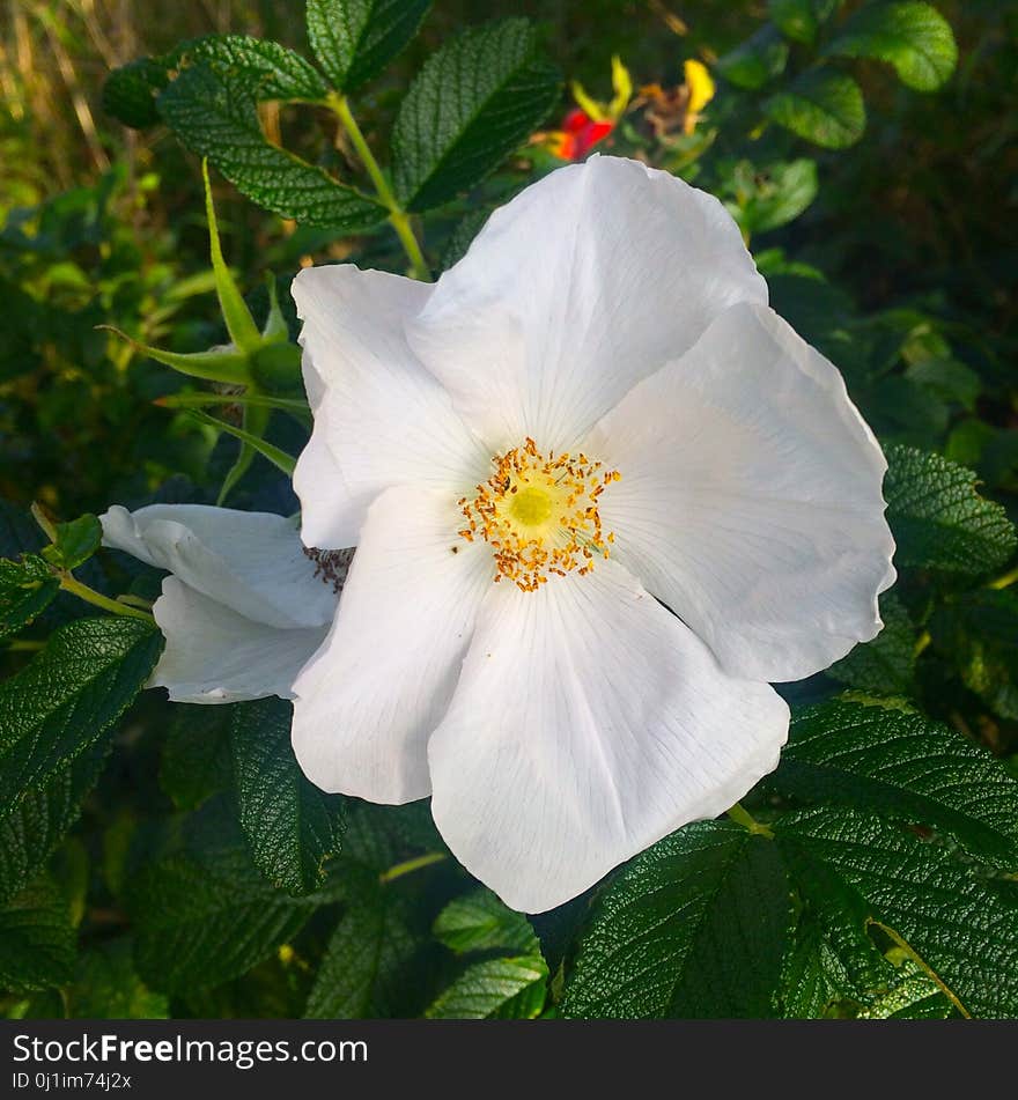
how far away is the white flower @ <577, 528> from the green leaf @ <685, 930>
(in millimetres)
48 mm
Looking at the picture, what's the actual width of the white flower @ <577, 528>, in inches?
3.2 in
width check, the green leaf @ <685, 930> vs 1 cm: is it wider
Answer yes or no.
yes
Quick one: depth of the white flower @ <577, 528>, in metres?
0.193 m
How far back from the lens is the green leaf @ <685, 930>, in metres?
0.189 m
